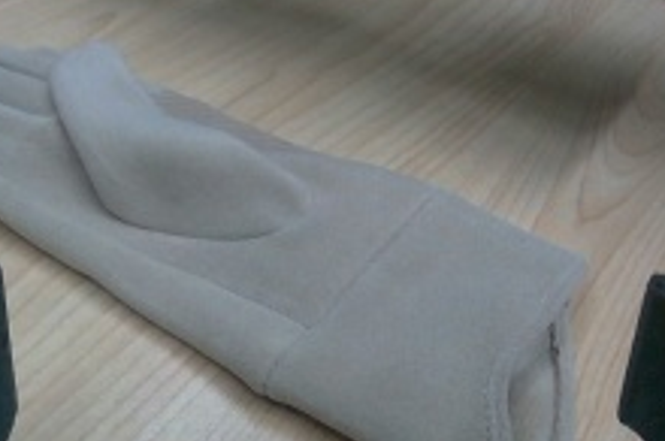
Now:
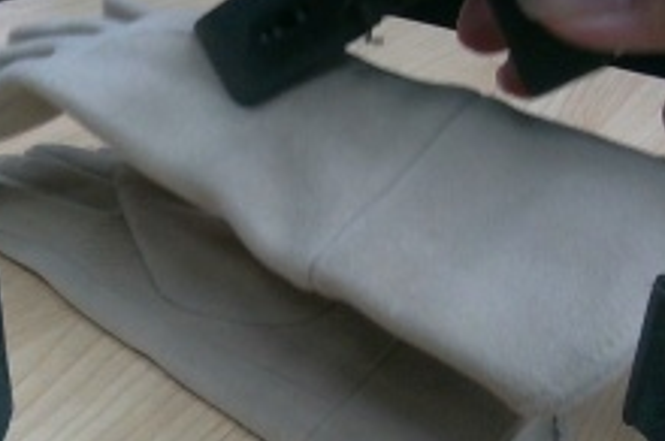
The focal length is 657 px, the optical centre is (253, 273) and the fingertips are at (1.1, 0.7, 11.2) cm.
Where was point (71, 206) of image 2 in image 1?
[1, 113]
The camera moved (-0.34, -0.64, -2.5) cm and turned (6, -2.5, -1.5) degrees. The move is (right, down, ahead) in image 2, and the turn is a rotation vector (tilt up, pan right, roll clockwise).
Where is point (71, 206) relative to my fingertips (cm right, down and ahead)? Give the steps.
Same point in image 1: (1, 113)
Lens distortion: small
Without the rotation = (1, 113) rotated by (-6, 2.5, 1.5) degrees = (41, 180)
Parallax in x = 41 − 71 = -30 px
Pixels from centre = 41 − 253 = -212 px
Depth = (focal length × move right − pixels from centre × move ahead) / parallax = (657 × (-0.34) − (-212) × (-2.5)) / (-30) = (-223.38 − 530) / (-30) = -753.38 / (-30) = 25.1 cm
Right of the camera = (x − centre x) × depth / focal length = (71 − 253) × 25.1 / 657 = -7.0 cm
Down from the camera = (y − centre y) × depth / focal length = (206 − 273) × 25.1 / 657 = -2.6 cm
From the fingertips = (right, down, depth) − fingertips = (-7.0, -2.6, 25.1) − (1.1, 0.7, 11.2) = (-8.1, -3.3, 13.9) cm
If I closed now, would that point be between the fingertips? no
